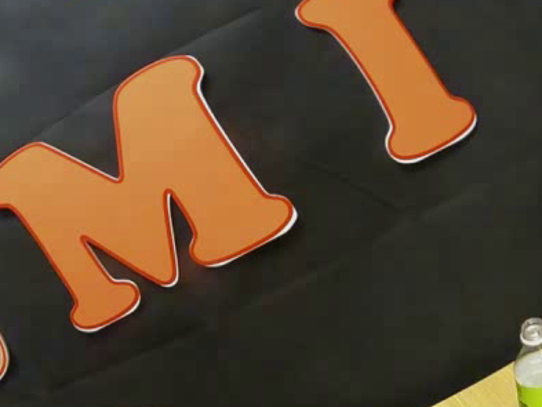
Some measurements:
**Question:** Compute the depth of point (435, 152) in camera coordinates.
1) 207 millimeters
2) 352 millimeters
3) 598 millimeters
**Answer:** 3)

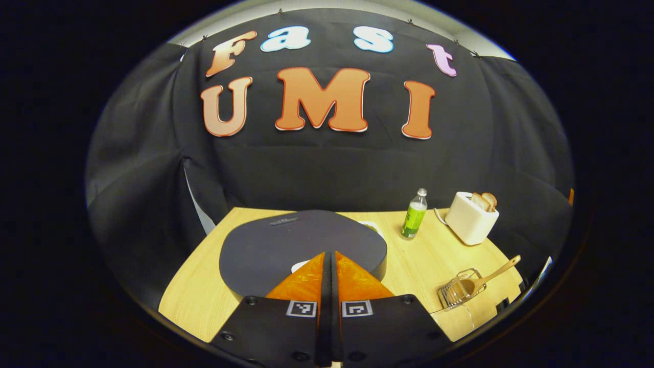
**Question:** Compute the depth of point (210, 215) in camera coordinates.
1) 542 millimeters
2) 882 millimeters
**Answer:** 2)

